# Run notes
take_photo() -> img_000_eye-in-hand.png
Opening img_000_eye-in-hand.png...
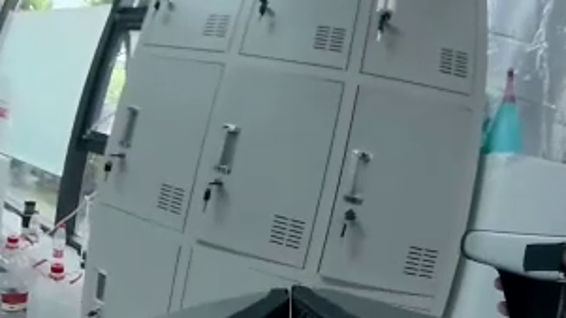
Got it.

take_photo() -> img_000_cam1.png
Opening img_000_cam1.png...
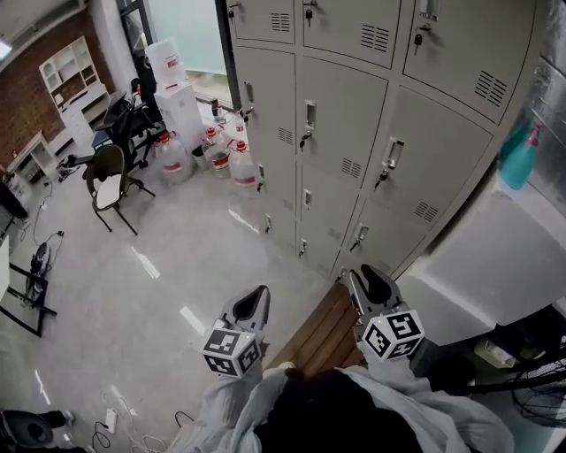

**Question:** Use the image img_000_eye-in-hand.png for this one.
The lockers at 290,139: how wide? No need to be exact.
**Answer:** 286 mm

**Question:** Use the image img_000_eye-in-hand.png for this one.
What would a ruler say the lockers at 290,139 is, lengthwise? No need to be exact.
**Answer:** 418 mm

